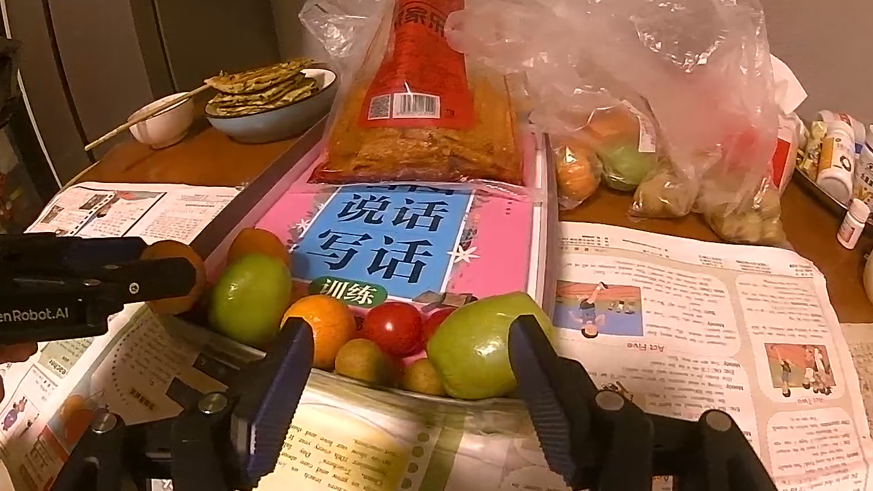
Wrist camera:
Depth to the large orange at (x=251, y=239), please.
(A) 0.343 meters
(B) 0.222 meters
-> B
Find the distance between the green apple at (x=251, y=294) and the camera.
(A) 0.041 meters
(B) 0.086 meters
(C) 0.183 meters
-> C
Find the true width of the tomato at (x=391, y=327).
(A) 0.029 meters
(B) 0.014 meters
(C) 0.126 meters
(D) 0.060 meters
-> A
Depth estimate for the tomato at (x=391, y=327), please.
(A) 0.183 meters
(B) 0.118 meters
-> A
